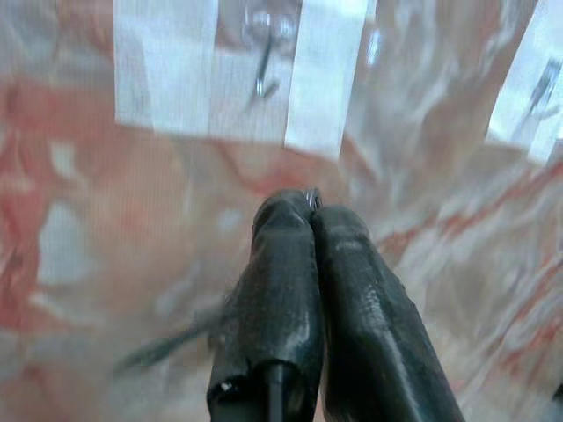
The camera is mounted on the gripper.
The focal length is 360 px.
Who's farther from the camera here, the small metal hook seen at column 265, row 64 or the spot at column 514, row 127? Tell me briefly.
Farther: the spot at column 514, row 127
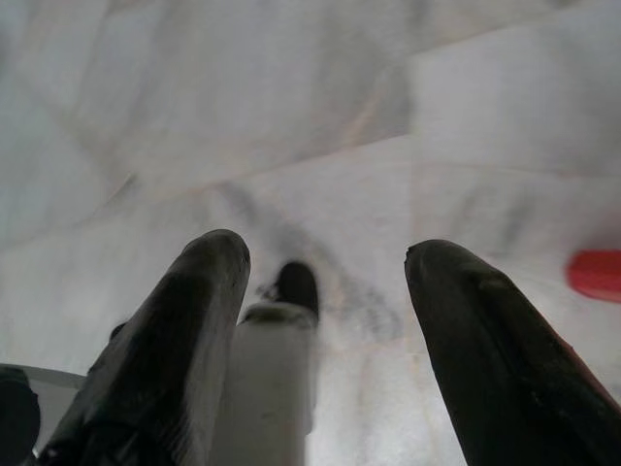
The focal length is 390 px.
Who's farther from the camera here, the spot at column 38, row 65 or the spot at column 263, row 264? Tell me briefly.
Farther: the spot at column 38, row 65
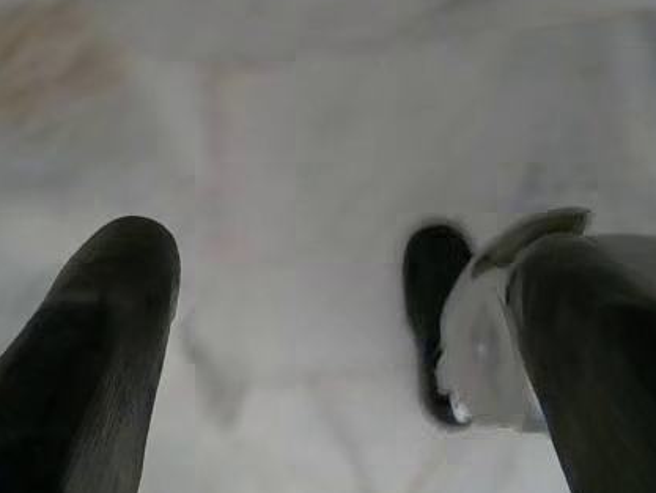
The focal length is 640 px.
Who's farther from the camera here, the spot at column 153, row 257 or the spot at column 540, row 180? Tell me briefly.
Farther: the spot at column 540, row 180
